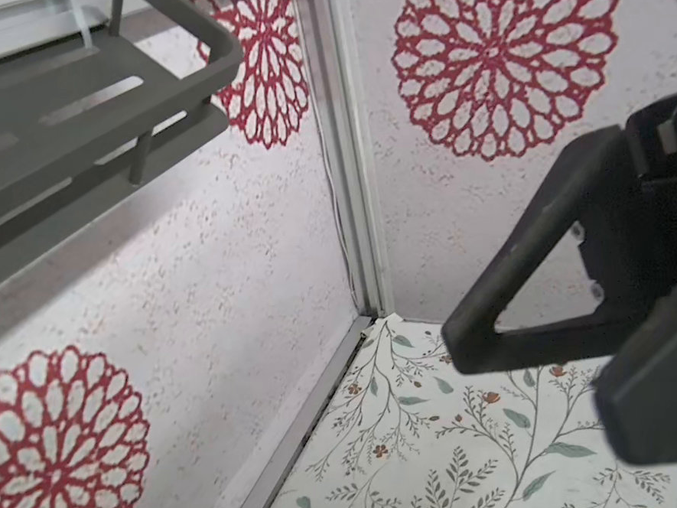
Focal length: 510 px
Of the point at [33, 387] and the point at [134, 503], which sits deeper in the scene?
(1) the point at [134, 503] (2) the point at [33, 387]
1
Of the point at [497, 395] and the point at [675, 421], which sits deeper in the scene?
(1) the point at [497, 395] (2) the point at [675, 421]
1
Of the point at [4, 14] and the point at [335, 296], which sits deeper in the scene?
(1) the point at [4, 14] (2) the point at [335, 296]
2
Under 50 cm from the camera, the point at [11, 312]?
(1) No (2) Yes
2
If you stretched a string from the point at [134, 503] straight to the point at [4, 14], how long would it be?
(1) 14.8 cm (2) 31.1 cm
2
